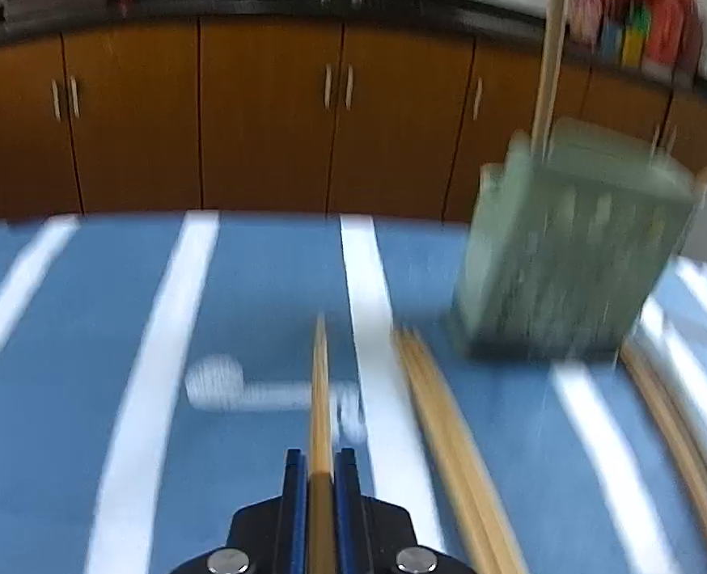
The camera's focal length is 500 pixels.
Going by depth from the camera, is the blue tablecloth at column 15, row 432 the nearer one relative to point column 468, row 221? Reply YES or NO.
Answer: YES
Going by depth from the camera, is point column 692, row 330 the nearer one relative to point column 337, row 169? Reply YES or NO.
Answer: YES
Going by depth from the camera, is point column 142, row 567 the nearer one relative to point column 636, row 445? Reply YES or NO.
Answer: YES
Going by depth from the camera, is point column 478, row 388 the nearer one relative to point column 594, row 184? Reply YES or NO.
Answer: NO
Report the point-to-point distance between the blue tablecloth at column 15, row 432 and point column 594, row 184. Measure in centimetres.
Answer: 33.6
